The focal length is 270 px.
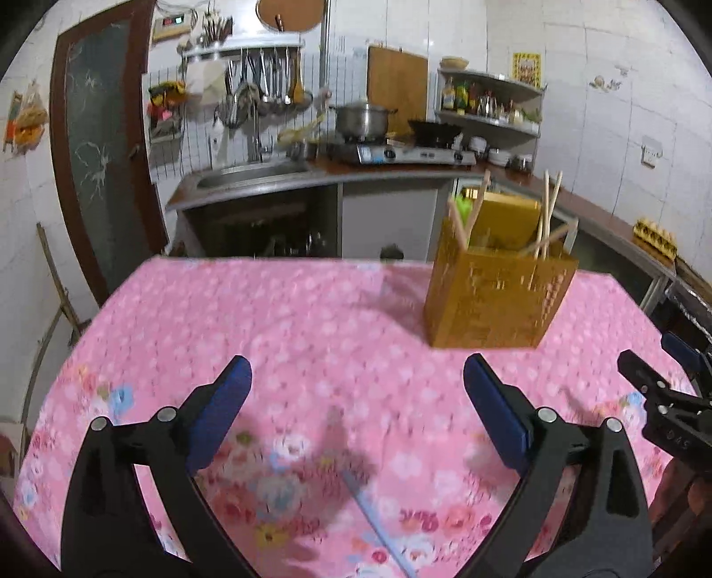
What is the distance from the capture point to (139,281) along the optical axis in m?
0.365

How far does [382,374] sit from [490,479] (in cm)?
15.1

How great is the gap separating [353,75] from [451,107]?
68.9 centimetres

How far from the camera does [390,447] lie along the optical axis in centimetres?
20.2

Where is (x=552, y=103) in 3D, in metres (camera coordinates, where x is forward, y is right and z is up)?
(1.150, 1.294, 1.180)

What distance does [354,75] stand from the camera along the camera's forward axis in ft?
3.946

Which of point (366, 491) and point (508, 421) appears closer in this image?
point (508, 421)

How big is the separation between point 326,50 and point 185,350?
4.977 ft

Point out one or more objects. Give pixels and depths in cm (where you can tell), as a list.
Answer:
- blurred blue stick (378,525)
- pink tablecloth (267,320): 32.3 cm
- green utensil (465,209): 21.5 cm
- yellow utensil holder (499,298): 25.3 cm

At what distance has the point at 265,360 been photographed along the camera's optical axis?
27.4cm

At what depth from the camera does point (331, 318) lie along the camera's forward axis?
1.092ft

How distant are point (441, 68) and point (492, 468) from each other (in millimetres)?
2014

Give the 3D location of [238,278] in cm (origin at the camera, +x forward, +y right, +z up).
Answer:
(39.5, -17.8, 0.9)

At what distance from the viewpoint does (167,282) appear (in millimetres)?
372

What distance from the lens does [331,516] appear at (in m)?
0.149

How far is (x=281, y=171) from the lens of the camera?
1.001 meters

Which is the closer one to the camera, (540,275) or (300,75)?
(540,275)

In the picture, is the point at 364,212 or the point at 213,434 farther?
the point at 364,212
